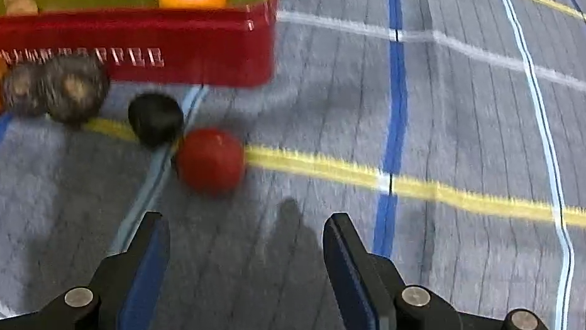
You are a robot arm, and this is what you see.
Query: how wide would u say the red fruit seen at (210, 157) is
A rough figure will do.
Result: around 0.03 metres
Query: Planning a pinch grasp: is the dark fruit seen at (154, 117) narrower than the 0.04 metres finger gap? Reply YES or NO.
Result: YES
